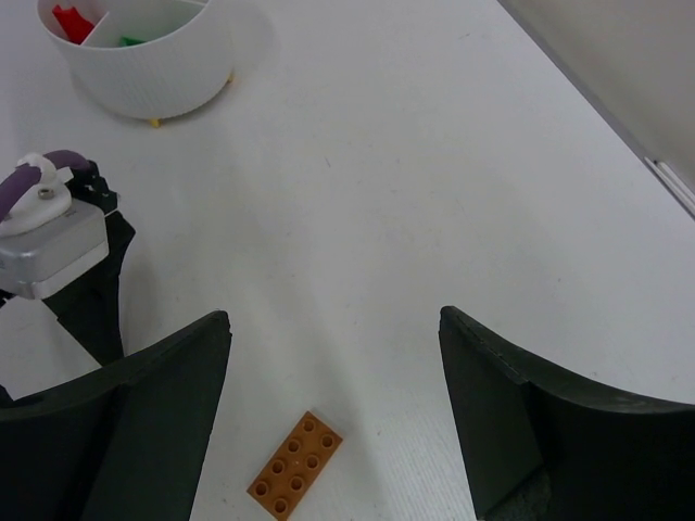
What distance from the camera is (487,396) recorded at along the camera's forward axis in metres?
0.10

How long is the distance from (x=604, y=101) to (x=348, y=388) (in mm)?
395

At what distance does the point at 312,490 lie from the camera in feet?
0.93

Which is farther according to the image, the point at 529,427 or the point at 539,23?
the point at 539,23

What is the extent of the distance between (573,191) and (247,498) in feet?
1.20

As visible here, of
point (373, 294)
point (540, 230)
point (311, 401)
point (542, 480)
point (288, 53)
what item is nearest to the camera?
point (542, 480)

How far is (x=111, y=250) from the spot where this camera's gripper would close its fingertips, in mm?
175

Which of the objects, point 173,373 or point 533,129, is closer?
point 173,373

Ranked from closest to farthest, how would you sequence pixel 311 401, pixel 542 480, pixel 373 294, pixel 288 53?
pixel 542 480 → pixel 311 401 → pixel 373 294 → pixel 288 53

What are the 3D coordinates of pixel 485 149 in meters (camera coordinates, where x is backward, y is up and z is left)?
(-0.405, 0.108, -0.129)

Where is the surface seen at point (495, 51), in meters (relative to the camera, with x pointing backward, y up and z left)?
(-0.464, 0.231, -0.159)

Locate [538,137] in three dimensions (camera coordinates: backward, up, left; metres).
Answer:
(-0.412, 0.122, -0.182)

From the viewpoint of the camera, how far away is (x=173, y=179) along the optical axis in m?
0.39

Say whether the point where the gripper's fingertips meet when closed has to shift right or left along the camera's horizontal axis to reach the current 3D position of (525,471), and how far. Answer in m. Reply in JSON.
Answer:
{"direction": "right", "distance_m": 0.037}

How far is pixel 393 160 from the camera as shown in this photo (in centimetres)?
39.9

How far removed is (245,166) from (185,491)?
0.33 metres

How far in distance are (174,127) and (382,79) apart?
0.21 m

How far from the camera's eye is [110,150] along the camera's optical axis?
1.324 ft

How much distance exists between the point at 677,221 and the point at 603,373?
16.5 centimetres

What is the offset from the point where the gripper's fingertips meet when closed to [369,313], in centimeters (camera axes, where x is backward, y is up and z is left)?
(-18.7, -2.0, -2.1)

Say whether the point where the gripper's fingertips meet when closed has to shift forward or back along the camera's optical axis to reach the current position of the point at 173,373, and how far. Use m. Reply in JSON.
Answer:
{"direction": "back", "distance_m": 0.047}

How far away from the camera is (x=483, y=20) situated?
0.49 metres

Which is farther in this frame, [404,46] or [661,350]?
[404,46]

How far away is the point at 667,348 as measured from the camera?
325 mm

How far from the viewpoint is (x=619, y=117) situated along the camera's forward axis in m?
0.43

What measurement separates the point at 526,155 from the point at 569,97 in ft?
0.32

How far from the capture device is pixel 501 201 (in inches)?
14.99
